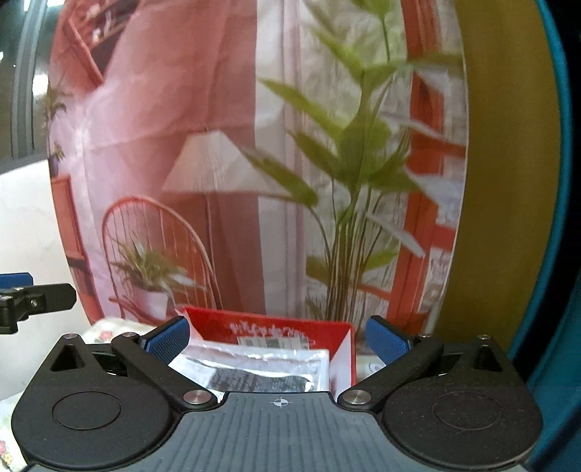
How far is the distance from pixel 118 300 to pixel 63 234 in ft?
1.140

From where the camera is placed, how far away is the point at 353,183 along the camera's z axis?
463 mm

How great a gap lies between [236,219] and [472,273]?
51.4 cm

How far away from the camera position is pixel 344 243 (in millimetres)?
517

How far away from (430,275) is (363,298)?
0.516 feet

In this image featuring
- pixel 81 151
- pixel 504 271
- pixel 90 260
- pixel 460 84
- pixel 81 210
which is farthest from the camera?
pixel 90 260

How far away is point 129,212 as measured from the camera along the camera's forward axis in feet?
1.990

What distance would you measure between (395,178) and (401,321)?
0.990 feet

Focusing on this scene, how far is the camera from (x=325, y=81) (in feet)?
1.291

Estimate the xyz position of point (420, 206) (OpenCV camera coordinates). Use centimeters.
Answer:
(25.7, -8.7, 43.7)

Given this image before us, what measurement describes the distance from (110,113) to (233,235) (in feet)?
1.547

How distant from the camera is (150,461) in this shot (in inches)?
1.37

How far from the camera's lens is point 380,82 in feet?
1.214

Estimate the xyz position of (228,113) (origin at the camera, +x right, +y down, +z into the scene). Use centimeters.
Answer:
(-9.1, -26.1, 45.1)

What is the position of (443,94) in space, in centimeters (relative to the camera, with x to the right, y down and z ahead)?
(28.4, -27.4, 34.1)

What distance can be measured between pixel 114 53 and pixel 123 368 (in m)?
0.783

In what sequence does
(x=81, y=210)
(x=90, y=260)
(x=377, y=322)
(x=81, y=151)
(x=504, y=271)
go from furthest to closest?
(x=90, y=260) > (x=81, y=210) > (x=81, y=151) > (x=504, y=271) > (x=377, y=322)

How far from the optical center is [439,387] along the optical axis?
54 mm

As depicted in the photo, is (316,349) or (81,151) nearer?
(316,349)

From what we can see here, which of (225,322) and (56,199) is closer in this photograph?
(225,322)

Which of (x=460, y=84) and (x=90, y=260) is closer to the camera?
(x=460, y=84)

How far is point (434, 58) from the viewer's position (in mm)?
318

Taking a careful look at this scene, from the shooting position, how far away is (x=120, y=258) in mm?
681
